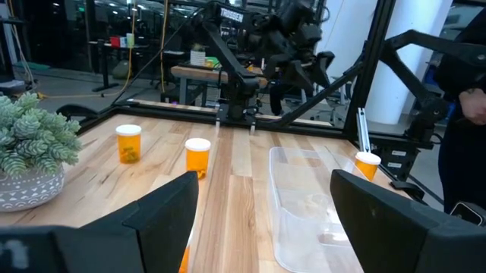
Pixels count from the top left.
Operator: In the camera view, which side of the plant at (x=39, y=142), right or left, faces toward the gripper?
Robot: Right
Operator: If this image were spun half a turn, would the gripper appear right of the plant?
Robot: No
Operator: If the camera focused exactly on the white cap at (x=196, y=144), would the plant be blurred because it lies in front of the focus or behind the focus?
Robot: In front of the focus
